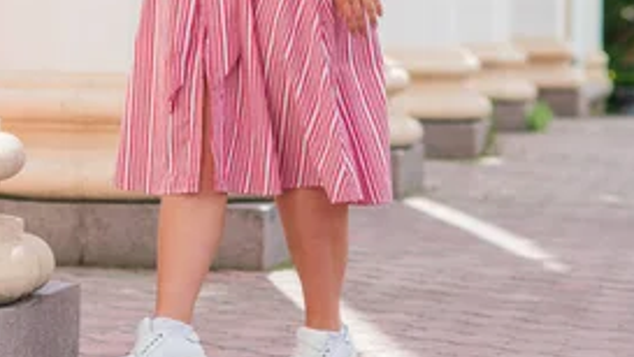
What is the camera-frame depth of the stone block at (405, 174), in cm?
1455.1
